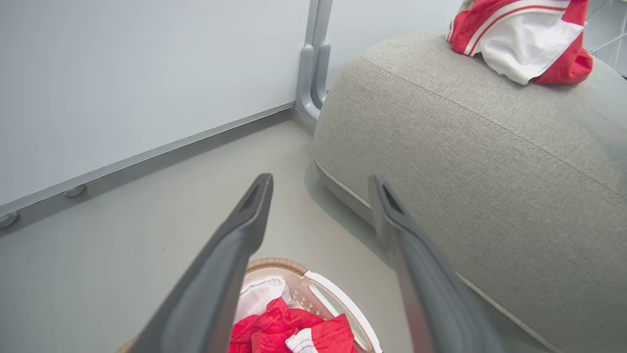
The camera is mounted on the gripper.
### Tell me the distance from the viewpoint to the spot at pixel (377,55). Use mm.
Roughly 366 mm from the viewpoint.

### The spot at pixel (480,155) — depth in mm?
284 mm, roughly.

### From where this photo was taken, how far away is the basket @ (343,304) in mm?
Maybe 263 mm.

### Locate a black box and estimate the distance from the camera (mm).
I can't find the black box in this picture.

